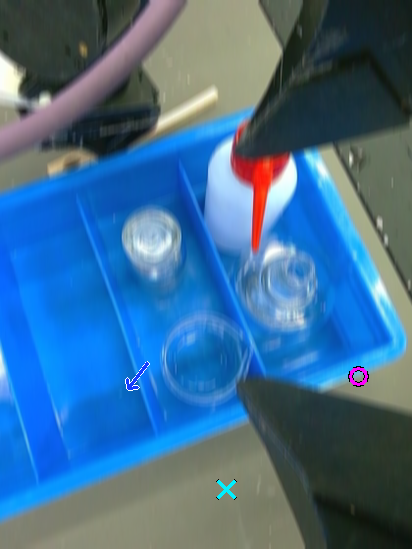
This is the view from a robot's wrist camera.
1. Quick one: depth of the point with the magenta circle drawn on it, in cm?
32.6 cm
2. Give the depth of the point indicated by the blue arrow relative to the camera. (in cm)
31.3 cm
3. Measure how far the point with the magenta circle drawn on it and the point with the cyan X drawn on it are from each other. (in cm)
14.3 cm
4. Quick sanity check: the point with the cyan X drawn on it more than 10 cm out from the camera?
yes
